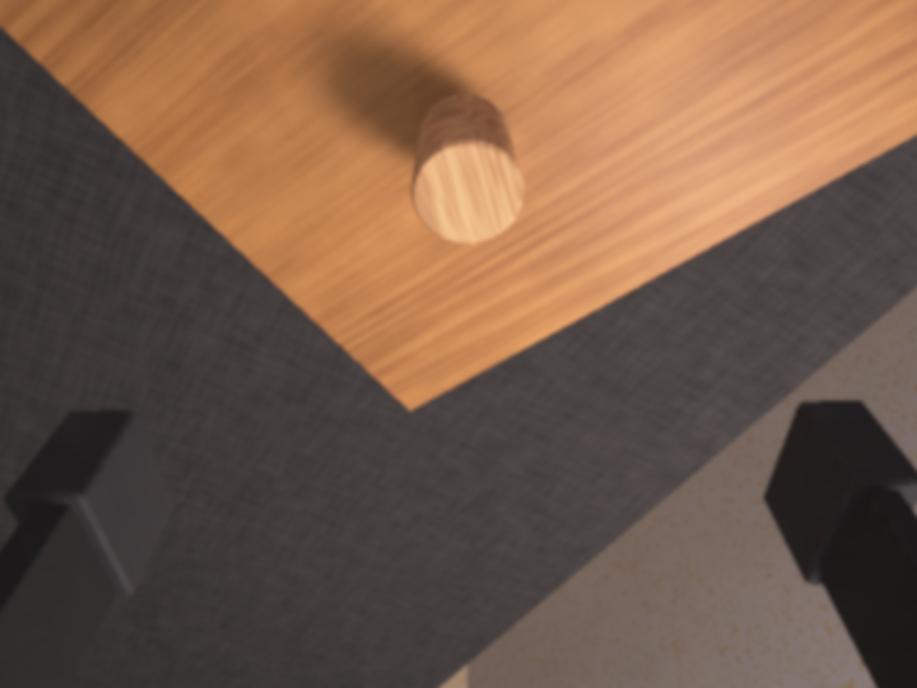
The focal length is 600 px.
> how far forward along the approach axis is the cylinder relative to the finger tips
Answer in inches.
4.7 in
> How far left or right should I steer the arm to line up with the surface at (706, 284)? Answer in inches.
right: 4.5 in
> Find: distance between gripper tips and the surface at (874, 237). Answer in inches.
10.6 in
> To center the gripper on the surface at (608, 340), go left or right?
right
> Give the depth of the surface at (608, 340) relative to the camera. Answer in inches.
12.0 in
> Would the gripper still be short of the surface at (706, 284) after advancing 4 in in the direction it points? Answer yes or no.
yes
